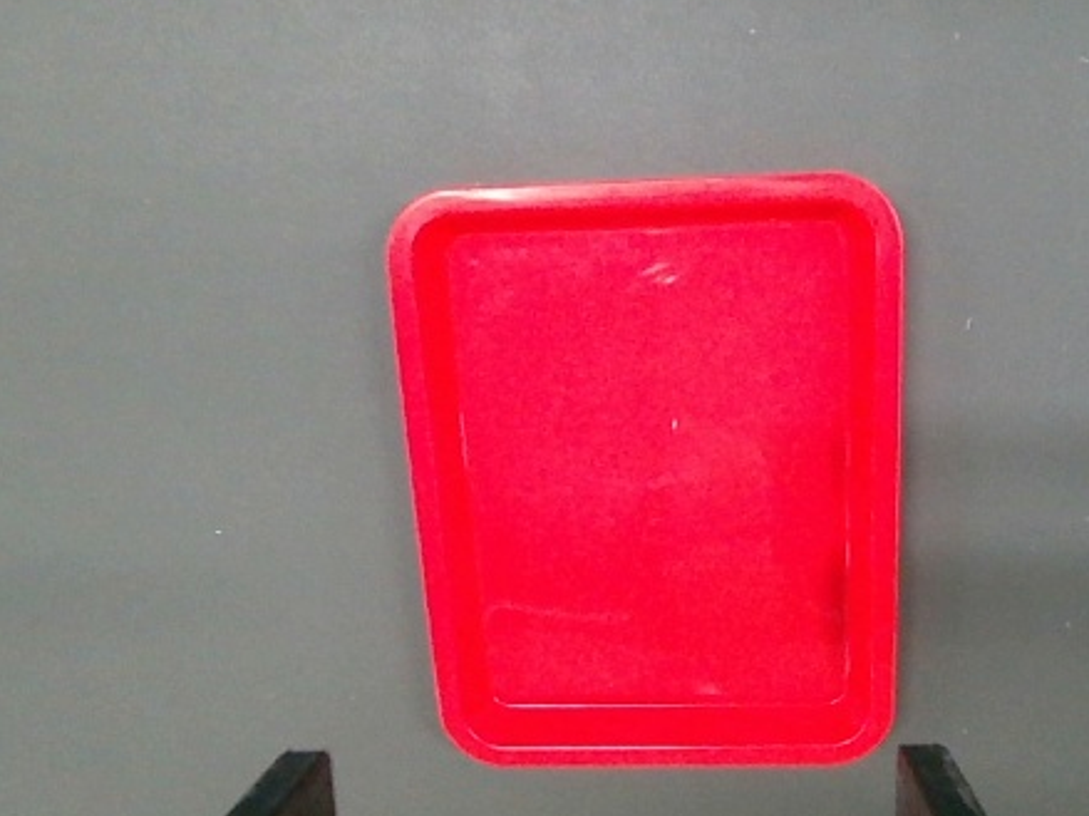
measured depth of the red tray: 53 centimetres
the red tray width across: 26 centimetres
